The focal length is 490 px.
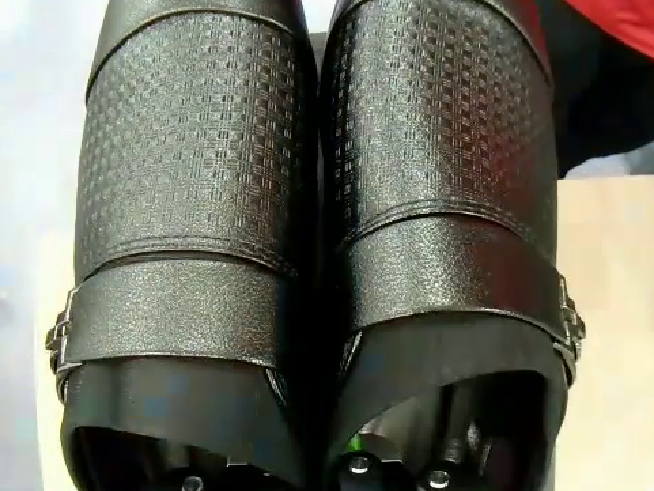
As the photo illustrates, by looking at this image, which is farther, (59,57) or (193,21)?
(59,57)

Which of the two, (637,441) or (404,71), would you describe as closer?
(404,71)

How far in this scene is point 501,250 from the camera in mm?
120

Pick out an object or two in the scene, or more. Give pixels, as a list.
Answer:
- shoes (320,172)

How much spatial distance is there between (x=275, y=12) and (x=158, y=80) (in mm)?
43

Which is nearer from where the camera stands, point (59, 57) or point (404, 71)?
point (404, 71)

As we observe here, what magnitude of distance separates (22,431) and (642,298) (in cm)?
143.4

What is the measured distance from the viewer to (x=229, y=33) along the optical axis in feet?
0.439

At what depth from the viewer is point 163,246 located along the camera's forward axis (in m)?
0.118

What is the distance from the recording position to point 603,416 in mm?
278

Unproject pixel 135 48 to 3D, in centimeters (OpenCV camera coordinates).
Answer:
(-5.8, -6.1, 13.5)

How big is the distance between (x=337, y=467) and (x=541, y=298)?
6.7 centimetres

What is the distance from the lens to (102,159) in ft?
0.433

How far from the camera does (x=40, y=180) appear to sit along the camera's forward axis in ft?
4.438

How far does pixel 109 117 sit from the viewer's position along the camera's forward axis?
0.441 feet

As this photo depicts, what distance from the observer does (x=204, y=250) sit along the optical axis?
11.8cm

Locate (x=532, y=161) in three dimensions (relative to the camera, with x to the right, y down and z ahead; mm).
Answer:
(61, -25, 136)

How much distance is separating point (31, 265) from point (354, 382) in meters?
1.450
